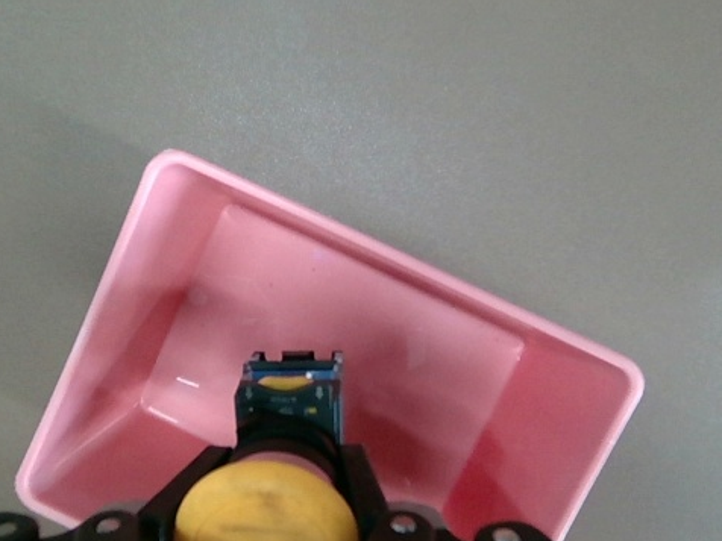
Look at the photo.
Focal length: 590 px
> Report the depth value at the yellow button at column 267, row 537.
~4.5 inches
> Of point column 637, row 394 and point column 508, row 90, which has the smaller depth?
point column 637, row 394
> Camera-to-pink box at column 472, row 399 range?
~9.1 inches
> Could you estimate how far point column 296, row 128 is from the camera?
~8.6 inches
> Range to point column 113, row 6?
~8.4 inches
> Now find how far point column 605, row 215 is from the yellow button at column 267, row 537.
~6.8 inches
